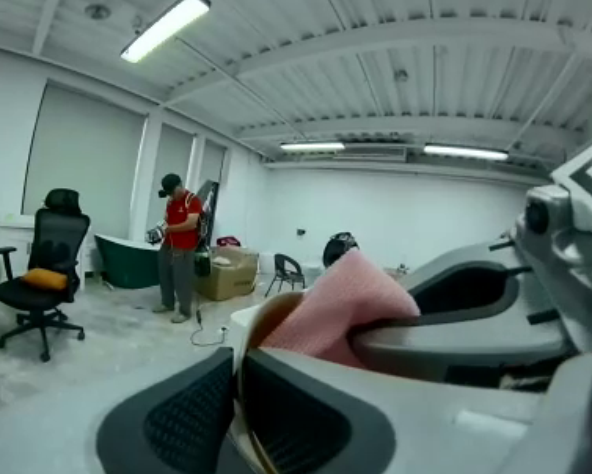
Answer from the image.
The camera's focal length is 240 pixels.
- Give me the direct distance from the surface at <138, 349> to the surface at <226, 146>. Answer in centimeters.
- Best guess: 416.0 cm.
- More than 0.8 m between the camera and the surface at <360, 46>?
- yes
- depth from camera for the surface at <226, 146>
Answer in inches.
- I'd say 179.4 in.
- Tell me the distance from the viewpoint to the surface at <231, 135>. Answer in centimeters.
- It's about 426.3 cm away.
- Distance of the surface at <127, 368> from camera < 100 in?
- yes
